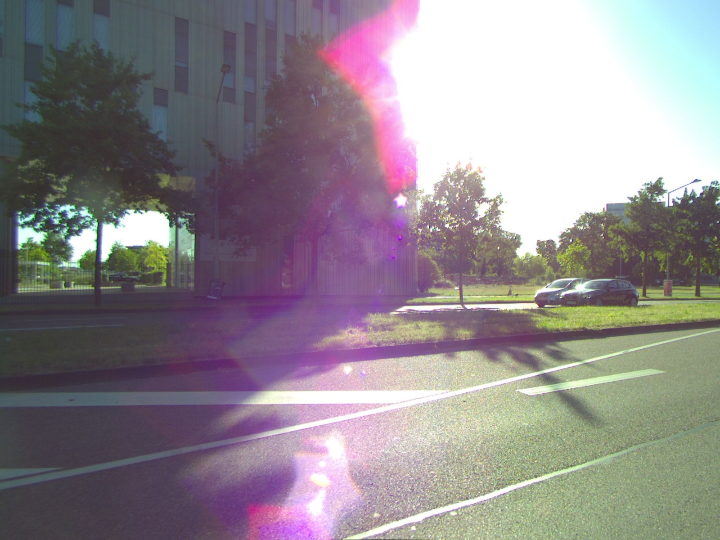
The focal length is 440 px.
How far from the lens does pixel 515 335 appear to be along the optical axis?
9.38 meters

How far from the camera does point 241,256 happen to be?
28.8m

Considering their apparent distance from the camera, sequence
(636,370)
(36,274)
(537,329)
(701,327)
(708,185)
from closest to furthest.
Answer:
(636,370)
(537,329)
(701,327)
(36,274)
(708,185)

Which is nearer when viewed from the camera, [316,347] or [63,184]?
[316,347]

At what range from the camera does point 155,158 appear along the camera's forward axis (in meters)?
20.9

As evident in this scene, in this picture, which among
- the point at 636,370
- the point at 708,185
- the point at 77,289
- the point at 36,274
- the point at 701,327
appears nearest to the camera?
the point at 636,370

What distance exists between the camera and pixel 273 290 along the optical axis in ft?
97.8

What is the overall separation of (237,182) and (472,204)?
50.9 ft

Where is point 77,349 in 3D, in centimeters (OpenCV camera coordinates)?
(-398, 108, 649)

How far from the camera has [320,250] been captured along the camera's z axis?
1231 inches

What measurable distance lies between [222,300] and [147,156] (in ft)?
27.7

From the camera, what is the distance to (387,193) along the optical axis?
22413 millimetres

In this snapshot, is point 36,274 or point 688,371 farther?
point 36,274

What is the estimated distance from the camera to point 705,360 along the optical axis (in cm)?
727

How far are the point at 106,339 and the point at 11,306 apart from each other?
24.2 feet

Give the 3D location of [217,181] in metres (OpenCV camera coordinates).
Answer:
(-7.35, -4.39, 23.44)

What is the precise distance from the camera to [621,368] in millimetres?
6573

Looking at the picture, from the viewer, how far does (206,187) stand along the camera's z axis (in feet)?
74.7

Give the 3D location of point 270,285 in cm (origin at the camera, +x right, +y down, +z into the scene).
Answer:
(-586, 100, 2971)

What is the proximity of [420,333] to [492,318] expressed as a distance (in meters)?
3.62

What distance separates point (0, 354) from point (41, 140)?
1633 cm

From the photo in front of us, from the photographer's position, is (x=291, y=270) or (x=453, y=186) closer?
(x=453, y=186)

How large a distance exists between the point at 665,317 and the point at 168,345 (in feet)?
42.2
